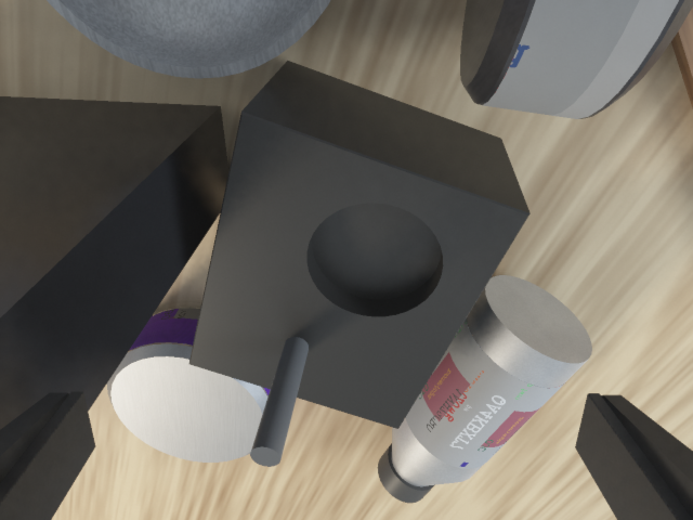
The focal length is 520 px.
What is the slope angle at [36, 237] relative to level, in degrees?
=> 90°
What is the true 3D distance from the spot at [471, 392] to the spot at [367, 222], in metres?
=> 0.09 metres
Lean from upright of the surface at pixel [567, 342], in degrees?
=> 0°
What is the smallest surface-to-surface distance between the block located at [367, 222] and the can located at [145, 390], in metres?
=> 0.02 metres
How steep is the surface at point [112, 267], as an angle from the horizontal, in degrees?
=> 90°
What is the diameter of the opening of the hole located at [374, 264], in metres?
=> 0.04 metres
